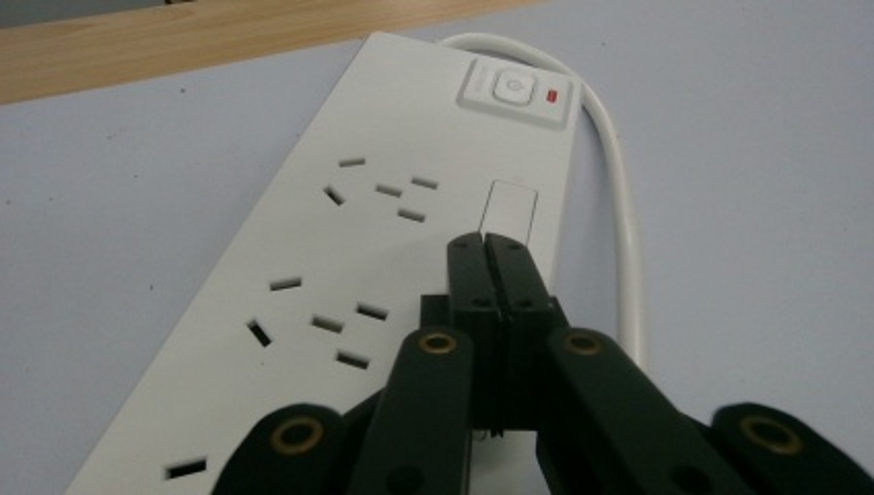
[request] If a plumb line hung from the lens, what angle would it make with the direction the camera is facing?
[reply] 33 deg
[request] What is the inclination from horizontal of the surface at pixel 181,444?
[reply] 0 deg
